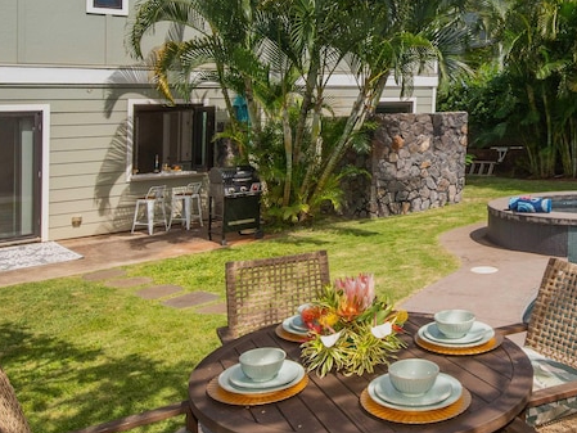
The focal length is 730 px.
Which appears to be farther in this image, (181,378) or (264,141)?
(264,141)

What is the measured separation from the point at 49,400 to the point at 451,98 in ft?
57.9

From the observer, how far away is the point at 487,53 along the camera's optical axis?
18.5 meters

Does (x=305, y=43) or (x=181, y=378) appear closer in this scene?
(x=181, y=378)

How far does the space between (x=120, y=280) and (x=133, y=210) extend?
3865mm

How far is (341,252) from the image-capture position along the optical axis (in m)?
10.7

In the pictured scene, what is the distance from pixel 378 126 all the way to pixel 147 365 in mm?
8333

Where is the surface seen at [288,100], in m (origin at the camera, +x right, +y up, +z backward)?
(0.00, 1.94, -12.24)

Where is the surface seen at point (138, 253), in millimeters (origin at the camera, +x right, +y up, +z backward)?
(-2241, -558, -11040)

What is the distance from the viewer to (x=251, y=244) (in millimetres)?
11387

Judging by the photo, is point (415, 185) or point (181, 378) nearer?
point (181, 378)

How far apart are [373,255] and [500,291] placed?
259 centimetres

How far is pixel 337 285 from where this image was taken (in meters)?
3.65

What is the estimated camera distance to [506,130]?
18992 millimetres

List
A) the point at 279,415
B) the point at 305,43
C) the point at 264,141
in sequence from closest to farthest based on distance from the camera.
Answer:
1. the point at 279,415
2. the point at 305,43
3. the point at 264,141

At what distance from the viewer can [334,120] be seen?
1332 cm

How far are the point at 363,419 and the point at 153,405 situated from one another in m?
2.75

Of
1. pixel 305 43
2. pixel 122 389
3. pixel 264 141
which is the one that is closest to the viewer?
pixel 122 389

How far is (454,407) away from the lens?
2976mm

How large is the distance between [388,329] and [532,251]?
7.58 meters

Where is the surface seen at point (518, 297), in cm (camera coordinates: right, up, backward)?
(250, -88, -777)

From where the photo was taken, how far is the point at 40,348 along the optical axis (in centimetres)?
673

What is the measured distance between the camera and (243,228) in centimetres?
1181
